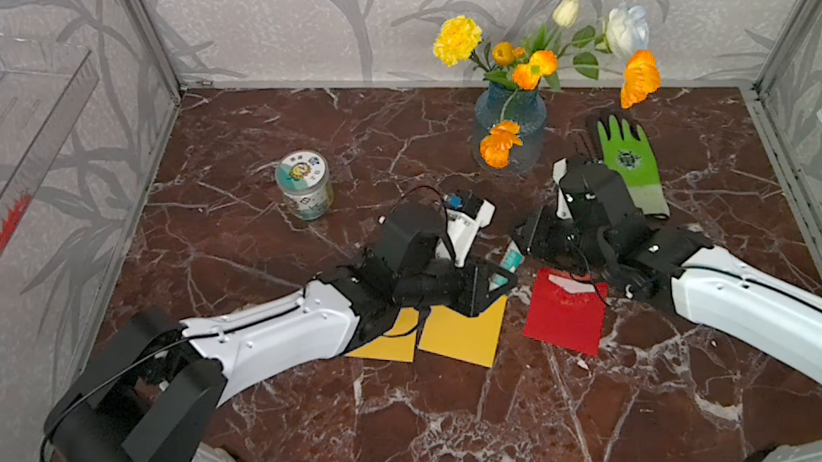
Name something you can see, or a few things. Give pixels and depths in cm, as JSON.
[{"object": "blue textured glass vase", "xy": [525, 108], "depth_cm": 101.4}, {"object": "artificial flower bouquet", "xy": [623, 45], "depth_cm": 83.2}]
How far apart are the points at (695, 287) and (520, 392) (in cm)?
38.2
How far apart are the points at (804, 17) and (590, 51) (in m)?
0.490
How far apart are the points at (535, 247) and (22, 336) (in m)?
0.698
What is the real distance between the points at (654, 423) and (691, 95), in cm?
64.7
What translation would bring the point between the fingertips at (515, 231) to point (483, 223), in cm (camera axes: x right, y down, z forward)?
-4.8, -2.1, -7.6
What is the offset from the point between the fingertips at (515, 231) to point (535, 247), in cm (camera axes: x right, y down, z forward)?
1.2, 0.4, -10.8
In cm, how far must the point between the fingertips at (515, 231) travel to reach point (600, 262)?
19.2
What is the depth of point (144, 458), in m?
0.427
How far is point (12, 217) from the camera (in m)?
0.661
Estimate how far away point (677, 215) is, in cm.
104.6
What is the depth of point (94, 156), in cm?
101.3
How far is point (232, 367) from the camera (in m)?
0.477
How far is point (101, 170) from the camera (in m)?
1.034
